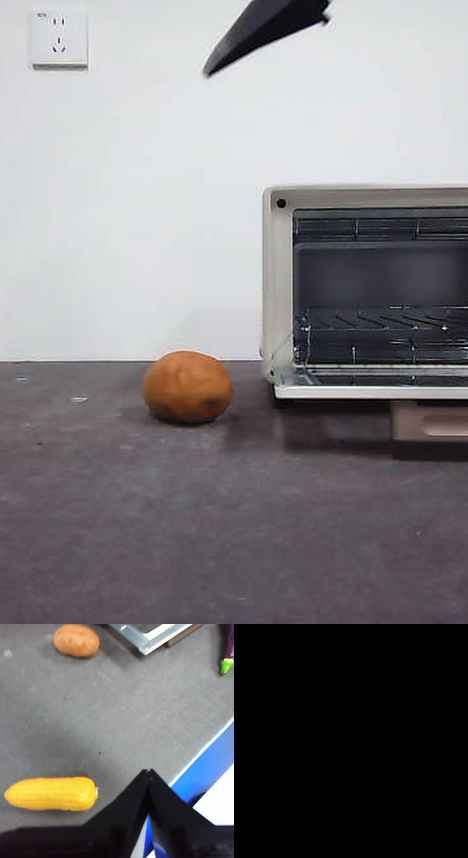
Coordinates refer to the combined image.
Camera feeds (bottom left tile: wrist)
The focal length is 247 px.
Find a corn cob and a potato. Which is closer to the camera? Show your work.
Corn cob: at (52, 793), depth ≈ 35.0 cm
Potato: at (76, 640), depth ≈ 48.0 cm
Depths: 35.0 < 48.0
Closer: corn cob
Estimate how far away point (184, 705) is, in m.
0.476
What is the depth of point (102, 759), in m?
0.422
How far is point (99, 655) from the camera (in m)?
0.527
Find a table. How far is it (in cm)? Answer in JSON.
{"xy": [106, 700], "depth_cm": 47.6}
